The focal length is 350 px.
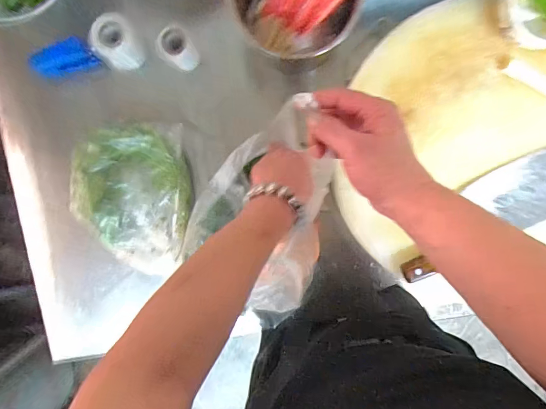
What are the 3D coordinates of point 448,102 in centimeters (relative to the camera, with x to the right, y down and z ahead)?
(26.4, -15.4, 52.1)

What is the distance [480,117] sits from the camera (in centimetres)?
52.7

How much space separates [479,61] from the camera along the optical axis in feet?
1.637

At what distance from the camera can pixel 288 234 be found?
42.2 cm

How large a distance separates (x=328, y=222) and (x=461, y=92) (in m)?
0.283

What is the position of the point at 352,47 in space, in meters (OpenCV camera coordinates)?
(0.134, -0.264, 0.580)

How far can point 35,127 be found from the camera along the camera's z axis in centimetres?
71.0

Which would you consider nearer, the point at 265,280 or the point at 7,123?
the point at 265,280

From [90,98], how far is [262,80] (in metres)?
0.279

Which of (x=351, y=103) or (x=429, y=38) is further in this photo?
(x=429, y=38)

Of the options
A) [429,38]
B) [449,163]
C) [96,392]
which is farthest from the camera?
[449,163]

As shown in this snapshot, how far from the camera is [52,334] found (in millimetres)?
639

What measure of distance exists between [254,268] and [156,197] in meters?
0.264

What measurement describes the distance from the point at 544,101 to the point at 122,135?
0.633m

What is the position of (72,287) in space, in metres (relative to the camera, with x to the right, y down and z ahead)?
(-0.462, 0.192, 0.798)

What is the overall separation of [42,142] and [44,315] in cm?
35.5

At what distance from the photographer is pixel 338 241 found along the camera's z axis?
59.2 cm

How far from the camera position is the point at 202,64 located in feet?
1.903

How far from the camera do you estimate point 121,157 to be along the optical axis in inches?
21.31

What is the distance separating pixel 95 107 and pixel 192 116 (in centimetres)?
14.9

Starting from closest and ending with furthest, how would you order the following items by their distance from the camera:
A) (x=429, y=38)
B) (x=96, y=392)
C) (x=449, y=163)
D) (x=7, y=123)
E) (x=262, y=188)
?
(x=96, y=392)
(x=262, y=188)
(x=429, y=38)
(x=449, y=163)
(x=7, y=123)

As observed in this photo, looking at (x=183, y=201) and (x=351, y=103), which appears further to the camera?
(x=183, y=201)

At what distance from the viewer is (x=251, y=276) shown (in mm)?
368
